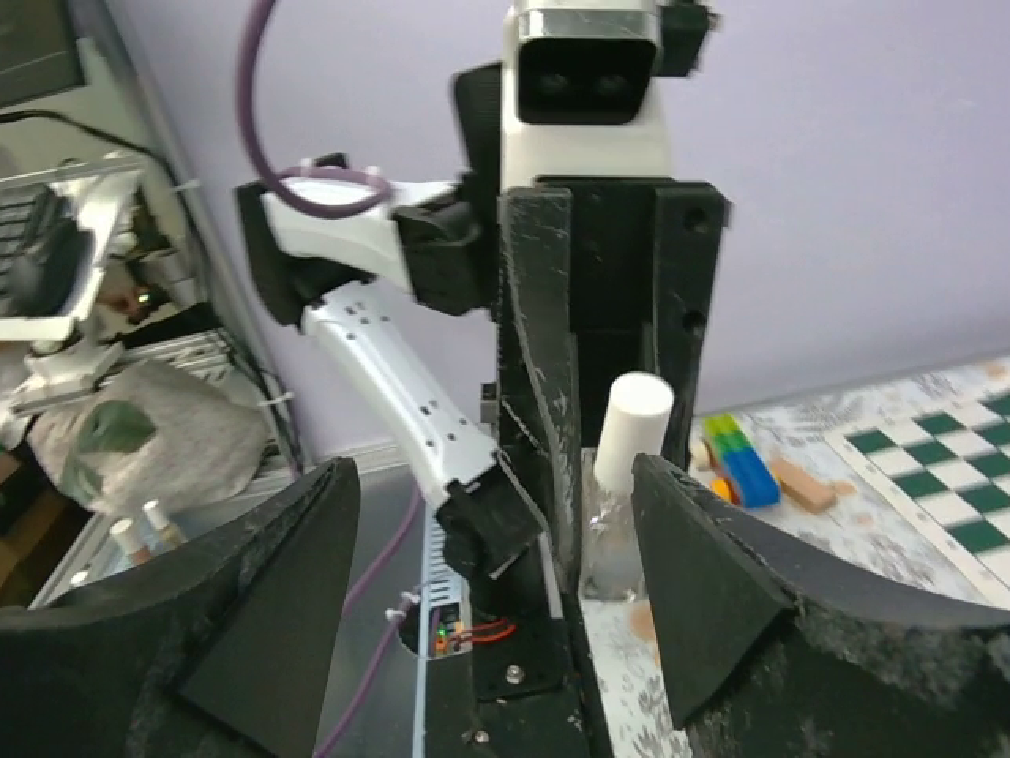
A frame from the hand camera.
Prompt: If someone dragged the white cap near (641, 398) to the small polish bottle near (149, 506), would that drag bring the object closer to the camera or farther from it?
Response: Farther

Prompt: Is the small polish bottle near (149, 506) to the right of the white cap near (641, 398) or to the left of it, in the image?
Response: Left

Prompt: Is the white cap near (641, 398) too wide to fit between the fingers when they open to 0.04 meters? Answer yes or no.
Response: No

